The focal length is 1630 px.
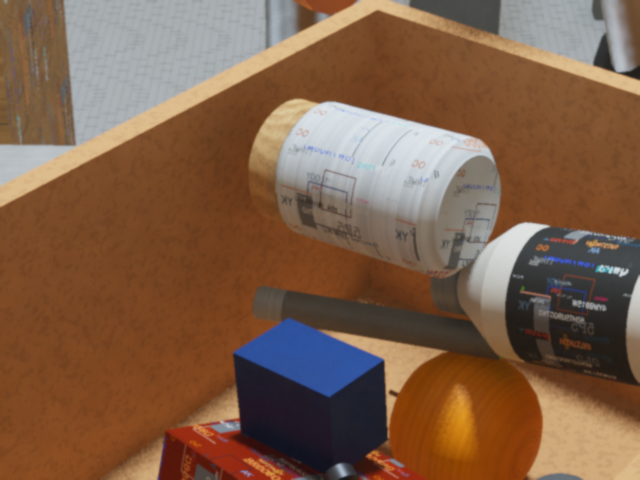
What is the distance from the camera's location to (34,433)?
0.72m

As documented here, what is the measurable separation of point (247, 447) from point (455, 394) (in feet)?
0.36

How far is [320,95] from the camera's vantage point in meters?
0.80

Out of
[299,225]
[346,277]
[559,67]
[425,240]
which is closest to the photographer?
[425,240]

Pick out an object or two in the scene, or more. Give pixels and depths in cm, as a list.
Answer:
- jar (376, 185): 67.6 cm
- marker (372, 321): 73.1 cm

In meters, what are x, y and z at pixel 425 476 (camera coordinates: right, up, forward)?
(0.047, -0.104, 0.719)

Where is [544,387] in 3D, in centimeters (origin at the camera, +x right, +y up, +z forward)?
(11.4, -7.5, 82.7)

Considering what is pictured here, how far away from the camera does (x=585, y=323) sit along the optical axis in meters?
0.65

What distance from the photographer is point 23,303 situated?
0.68 meters

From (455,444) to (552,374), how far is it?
0.473ft

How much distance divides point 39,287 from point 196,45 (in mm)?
2607

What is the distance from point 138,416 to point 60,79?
58.19 inches

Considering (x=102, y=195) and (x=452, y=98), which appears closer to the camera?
(x=102, y=195)

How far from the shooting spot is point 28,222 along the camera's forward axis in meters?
0.67

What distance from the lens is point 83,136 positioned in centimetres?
293.0

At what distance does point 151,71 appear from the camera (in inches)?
124.25

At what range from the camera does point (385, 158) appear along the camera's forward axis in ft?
2.22

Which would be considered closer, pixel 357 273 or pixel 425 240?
pixel 425 240
